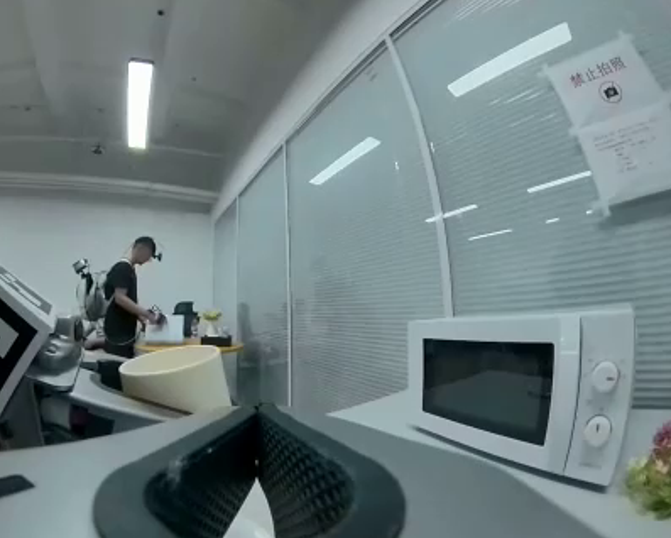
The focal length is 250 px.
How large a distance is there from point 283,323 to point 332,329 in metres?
0.52

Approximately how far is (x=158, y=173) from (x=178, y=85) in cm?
135.4

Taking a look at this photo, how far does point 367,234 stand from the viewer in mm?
1219

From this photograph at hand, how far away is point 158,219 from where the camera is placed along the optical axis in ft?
9.55

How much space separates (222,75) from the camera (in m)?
2.20

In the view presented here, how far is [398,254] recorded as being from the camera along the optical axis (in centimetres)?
108.9

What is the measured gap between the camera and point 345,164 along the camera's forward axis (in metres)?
1.36

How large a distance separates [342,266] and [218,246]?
7.718 ft

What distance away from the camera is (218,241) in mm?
3105

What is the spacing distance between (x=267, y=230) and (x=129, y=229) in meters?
2.23

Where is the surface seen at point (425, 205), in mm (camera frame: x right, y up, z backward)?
(350, 241, -1004)

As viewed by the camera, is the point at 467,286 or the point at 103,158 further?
the point at 103,158

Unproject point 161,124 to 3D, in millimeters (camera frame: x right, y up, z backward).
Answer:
(-2140, 1967, -2569)

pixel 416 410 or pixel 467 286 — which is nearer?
pixel 416 410

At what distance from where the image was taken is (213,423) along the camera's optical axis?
0.08 meters

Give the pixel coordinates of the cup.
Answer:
(174,379)

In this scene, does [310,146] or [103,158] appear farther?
[103,158]

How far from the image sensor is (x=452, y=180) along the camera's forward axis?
0.92 m
